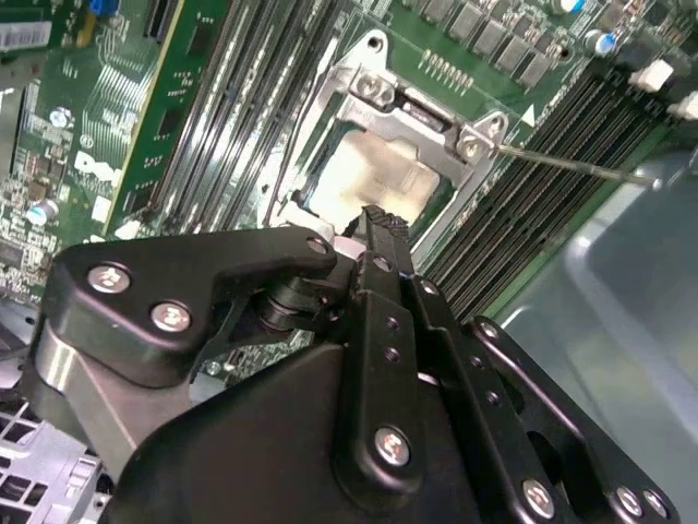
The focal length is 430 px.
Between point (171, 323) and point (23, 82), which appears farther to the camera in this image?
point (23, 82)

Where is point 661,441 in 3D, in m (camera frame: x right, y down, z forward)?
(0.094, 0.054, 0.128)

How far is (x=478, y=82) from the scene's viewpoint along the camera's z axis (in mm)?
161

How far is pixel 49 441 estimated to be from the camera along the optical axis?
9.21 inches

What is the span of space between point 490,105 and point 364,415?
14.0cm

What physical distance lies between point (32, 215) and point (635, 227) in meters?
0.250

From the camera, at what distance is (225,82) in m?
0.159

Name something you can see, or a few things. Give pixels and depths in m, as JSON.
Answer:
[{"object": "thin locking lever", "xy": [578, 166], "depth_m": 0.175}]

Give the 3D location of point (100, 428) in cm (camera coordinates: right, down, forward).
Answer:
(-3.6, 2.5, 6.3)

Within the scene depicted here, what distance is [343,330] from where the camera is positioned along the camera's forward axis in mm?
98

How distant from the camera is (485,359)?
98mm

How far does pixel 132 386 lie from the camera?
6.6 cm

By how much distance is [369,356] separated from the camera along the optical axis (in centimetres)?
7.8

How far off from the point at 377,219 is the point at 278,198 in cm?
5.0

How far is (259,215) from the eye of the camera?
19.0 cm

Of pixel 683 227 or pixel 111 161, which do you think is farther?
pixel 111 161

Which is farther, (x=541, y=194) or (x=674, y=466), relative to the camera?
(x=541, y=194)

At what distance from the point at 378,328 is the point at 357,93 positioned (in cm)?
10.4
